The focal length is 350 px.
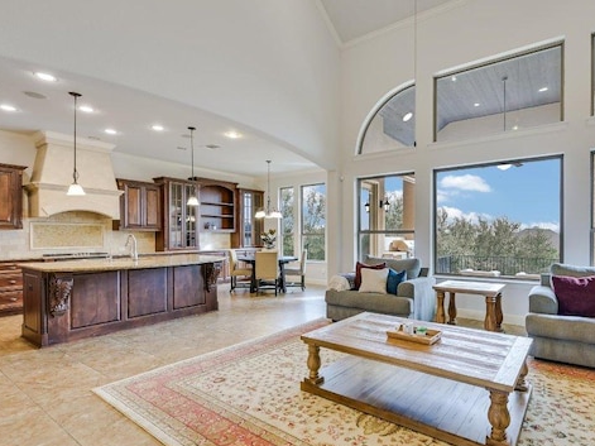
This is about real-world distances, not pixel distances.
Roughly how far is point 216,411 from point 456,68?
560 centimetres

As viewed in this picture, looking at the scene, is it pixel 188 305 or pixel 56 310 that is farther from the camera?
pixel 188 305

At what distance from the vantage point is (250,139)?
6655mm

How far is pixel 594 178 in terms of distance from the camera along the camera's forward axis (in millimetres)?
4106

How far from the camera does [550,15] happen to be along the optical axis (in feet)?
14.6

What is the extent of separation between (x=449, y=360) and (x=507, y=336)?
2.72ft

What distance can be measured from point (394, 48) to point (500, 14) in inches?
65.4

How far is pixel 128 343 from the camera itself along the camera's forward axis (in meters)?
4.26

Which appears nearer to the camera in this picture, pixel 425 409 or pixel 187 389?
pixel 425 409

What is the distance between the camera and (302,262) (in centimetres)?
803

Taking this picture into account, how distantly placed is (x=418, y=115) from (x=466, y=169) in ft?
3.92

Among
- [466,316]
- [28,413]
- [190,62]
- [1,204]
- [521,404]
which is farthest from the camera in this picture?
[1,204]

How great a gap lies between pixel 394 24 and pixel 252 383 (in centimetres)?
593

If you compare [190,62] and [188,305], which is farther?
[188,305]

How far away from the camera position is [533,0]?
4.57 m

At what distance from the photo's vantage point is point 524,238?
15.5 feet

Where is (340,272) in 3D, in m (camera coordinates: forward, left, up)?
(6.60, -0.86, -0.96)

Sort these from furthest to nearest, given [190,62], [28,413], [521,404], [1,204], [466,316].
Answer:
[1,204] > [466,316] > [190,62] > [28,413] > [521,404]

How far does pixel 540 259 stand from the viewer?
454 centimetres

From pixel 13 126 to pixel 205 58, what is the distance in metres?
4.06

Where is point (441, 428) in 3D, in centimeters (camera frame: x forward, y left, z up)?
(202, -90, -128)

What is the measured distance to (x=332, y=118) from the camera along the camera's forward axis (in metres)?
6.46

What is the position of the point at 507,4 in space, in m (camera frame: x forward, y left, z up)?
(4.79, -3.00, 3.10)
